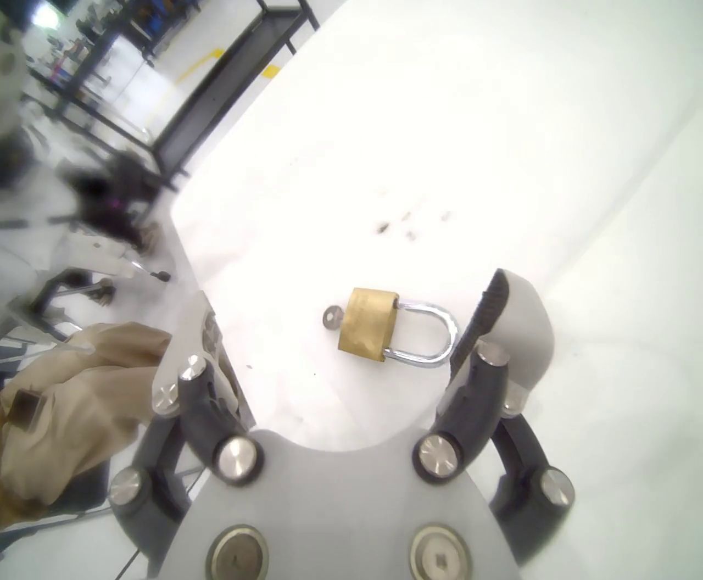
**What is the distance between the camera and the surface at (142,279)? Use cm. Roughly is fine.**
Somewhere near 141 centimetres.

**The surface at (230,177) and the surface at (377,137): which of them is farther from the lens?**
The surface at (230,177) is deeper.

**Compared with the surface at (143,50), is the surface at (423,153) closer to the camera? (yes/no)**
yes

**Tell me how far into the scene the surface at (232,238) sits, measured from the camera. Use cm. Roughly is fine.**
Around 30 centimetres.

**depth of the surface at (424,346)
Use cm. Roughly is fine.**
17 centimetres, roughly.

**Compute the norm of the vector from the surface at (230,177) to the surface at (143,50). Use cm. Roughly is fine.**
~362 centimetres

